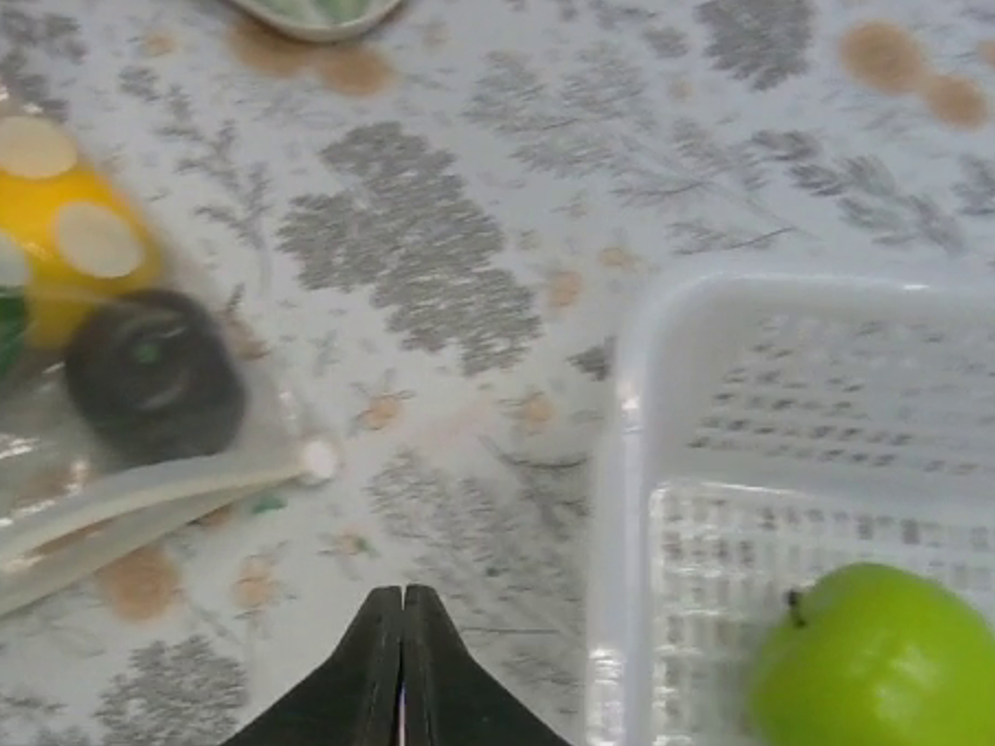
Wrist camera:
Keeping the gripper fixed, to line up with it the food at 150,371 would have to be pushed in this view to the right.
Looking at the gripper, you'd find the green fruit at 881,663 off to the right in this shot.
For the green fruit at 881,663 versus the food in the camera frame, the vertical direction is down.
